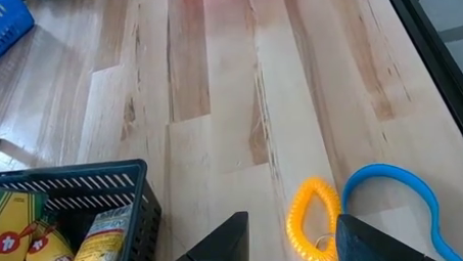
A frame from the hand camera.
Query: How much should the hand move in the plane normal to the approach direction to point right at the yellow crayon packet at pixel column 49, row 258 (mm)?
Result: To center the yellow crayon packet at pixel column 49, row 258 on the tool axis, the gripper moves 156 mm left and 75 mm down.
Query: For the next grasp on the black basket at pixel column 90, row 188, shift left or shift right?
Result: Left, that's it.
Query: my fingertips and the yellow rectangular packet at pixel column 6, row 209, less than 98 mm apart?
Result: no
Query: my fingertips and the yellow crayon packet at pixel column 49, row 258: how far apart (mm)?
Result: The fingertips are 197 mm from the yellow crayon packet at pixel column 49, row 258.
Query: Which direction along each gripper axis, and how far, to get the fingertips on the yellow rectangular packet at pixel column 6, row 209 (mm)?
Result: The fingertips will meet the yellow rectangular packet at pixel column 6, row 209 after a gripper-frame move of 180 mm left, 40 mm down and 100 mm forward.
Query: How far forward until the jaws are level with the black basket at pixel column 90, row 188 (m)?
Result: 0.124 m from the fingertips.
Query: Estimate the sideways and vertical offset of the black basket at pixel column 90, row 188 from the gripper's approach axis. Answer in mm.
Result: The sideways and vertical offset from the gripper's axis to the black basket at pixel column 90, row 188 is 135 mm left and 35 mm down.
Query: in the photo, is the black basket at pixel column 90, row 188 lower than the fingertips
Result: No.
